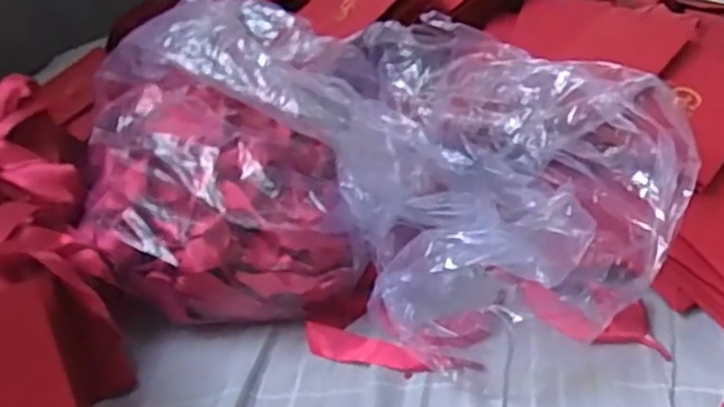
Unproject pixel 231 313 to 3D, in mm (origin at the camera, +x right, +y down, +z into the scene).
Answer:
(-84, 72, 493)

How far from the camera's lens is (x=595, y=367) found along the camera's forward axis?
431 millimetres

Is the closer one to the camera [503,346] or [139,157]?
[503,346]

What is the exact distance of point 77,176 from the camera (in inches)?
22.60

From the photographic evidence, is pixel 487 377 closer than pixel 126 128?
Yes

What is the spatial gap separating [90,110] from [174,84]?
101 mm

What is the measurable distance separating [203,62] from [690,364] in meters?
0.343

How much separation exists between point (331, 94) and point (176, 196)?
12.5 cm

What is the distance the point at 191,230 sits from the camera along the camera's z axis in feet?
1.578

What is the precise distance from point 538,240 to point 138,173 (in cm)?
27.6

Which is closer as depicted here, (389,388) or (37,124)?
(389,388)

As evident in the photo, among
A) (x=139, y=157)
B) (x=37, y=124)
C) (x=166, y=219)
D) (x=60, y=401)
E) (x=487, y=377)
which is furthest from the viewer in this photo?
(x=37, y=124)

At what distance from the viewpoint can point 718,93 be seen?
0.529m

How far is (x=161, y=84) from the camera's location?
56.6 centimetres

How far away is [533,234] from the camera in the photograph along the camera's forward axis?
1.314ft

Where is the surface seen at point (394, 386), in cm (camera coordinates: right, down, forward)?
(2.0, 10.9, 44.3)

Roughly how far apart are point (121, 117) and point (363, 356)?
0.262 m

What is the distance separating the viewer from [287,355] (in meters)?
0.486

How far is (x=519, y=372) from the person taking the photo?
43.5 cm

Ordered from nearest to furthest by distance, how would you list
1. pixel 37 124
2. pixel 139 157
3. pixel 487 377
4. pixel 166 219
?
pixel 487 377 < pixel 166 219 < pixel 139 157 < pixel 37 124

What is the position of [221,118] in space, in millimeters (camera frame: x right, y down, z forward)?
(-97, -59, 543)

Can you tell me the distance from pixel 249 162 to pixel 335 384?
14.9cm

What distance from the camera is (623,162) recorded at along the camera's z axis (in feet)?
1.509
